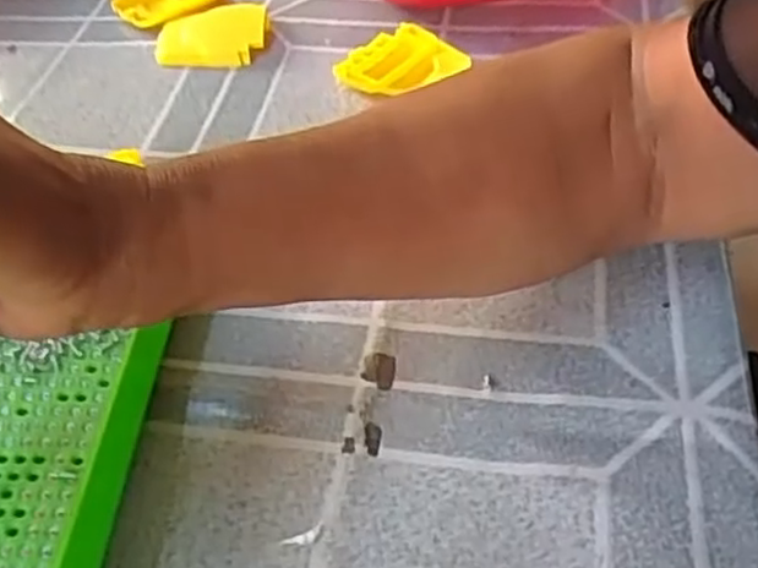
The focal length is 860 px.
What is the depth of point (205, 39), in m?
0.518
